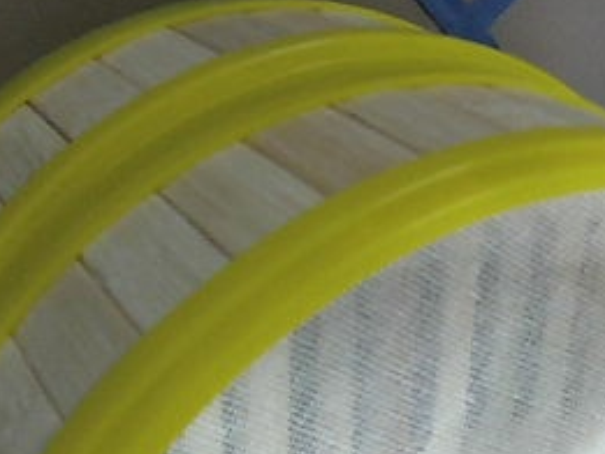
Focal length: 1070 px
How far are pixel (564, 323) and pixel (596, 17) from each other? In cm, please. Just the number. 12.8
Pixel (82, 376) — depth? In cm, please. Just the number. 17.2
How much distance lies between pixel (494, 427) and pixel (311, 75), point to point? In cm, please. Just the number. 8.7
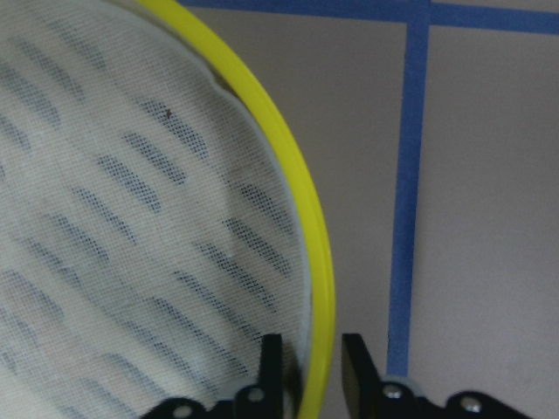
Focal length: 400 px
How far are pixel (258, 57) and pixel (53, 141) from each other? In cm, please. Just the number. 9.3
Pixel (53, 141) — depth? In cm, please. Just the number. 16.9
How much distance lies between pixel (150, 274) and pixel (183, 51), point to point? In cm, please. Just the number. 9.2
